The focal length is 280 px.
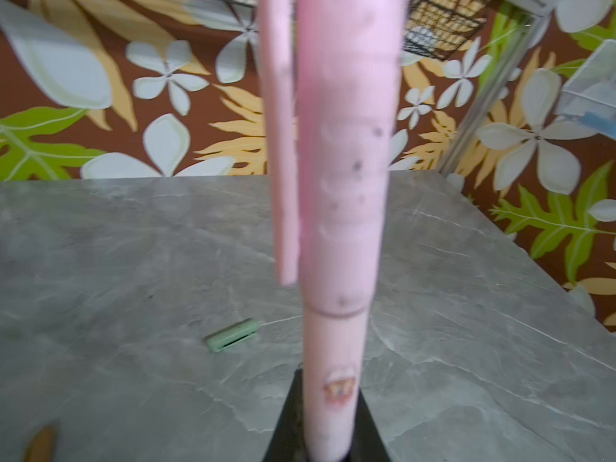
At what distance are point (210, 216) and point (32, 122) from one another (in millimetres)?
242

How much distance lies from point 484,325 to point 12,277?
2.041 ft

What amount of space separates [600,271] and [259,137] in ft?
2.387

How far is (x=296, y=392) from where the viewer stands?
8.1 cm

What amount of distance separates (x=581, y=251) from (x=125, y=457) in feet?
2.668

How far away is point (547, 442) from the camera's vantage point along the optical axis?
1.073 feet

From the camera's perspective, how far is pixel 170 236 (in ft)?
1.340

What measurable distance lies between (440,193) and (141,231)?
0.656 m

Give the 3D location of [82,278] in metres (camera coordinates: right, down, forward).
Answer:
(-0.261, 0.051, 0.338)

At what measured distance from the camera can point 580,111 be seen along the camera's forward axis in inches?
17.98

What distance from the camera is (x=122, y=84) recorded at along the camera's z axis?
0.390m

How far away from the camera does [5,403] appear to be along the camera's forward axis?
250 millimetres

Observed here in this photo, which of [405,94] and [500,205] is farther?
[500,205]

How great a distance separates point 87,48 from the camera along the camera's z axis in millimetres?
353

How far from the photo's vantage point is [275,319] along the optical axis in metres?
0.358

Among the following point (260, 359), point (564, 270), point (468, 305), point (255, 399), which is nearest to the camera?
point (255, 399)

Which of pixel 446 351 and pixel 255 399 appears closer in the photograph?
pixel 255 399

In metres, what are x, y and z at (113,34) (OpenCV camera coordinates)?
(-0.236, -0.225, 0.352)

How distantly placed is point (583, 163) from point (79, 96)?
88.2cm

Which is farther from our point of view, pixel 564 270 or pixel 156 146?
pixel 564 270

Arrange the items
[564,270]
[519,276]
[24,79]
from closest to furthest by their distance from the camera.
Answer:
[24,79] → [519,276] → [564,270]

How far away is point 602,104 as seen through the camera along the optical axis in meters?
0.440

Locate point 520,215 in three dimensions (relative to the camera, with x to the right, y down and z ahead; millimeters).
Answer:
(526, -35, 659)
